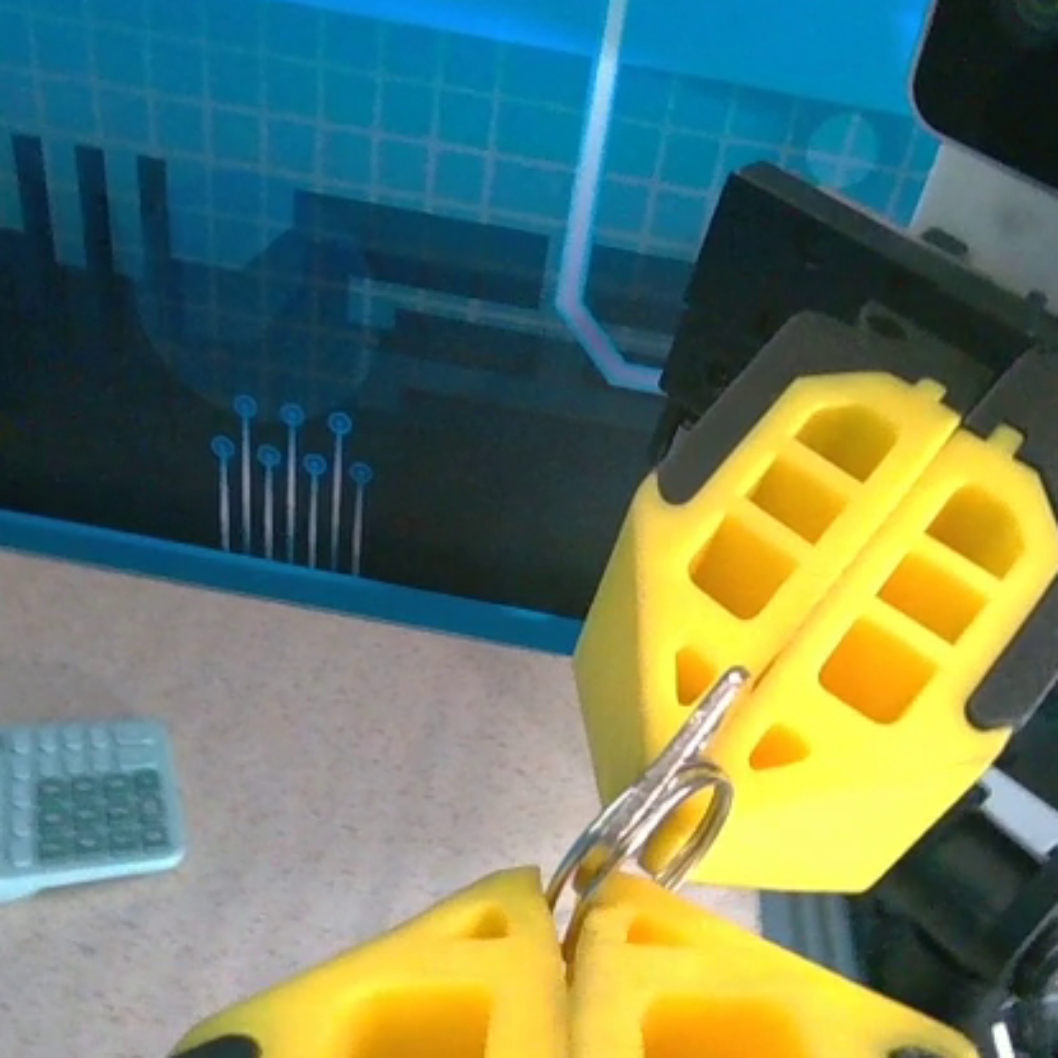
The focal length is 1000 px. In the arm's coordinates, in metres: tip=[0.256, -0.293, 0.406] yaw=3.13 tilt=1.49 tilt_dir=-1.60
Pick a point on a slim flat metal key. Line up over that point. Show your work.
Slim flat metal key: at (715, 717)
Spot straight below the gripper: below the image
Error right in the image ≈ 0.013 m
Error up in the image ≈ 0.017 m
Image right, in the arm's axes = (cos(yaw), sin(yaw)) = (cos(3.13), sin(3.13)) = (-1.000, 0.012)
Image up, in the arm's axes = (-sin(yaw), cos(yaw)) = (-0.012, -1.000)
Move = error right × image right + error up × image up = 0.013 × (-1.000, 0.012) + 0.017 × (-0.012, -1.000) = (-0.013, -0.017) m
New position = tip + move = (0.256, -0.293) + (-0.013, -0.017) = (0.243, -0.310) m
Distance to move = √((-0.013)² + (-0.017)²) = 0.021 m
Lined up before the move (within 0.02 m)? 0.021 ≥ 0.02, so no
